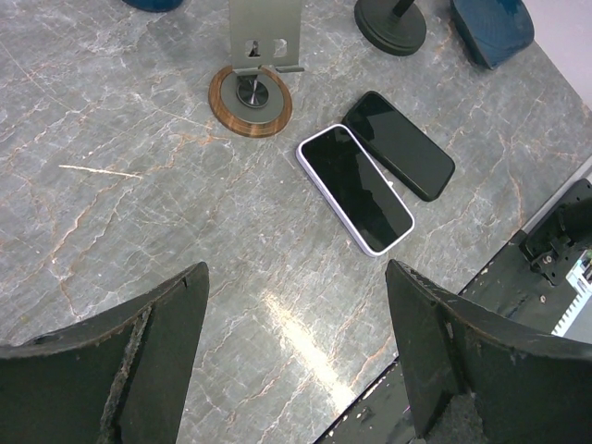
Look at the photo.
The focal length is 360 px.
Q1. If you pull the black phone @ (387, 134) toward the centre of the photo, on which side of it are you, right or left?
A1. Left.

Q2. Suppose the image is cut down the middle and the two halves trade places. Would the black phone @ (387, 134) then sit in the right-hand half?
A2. No.

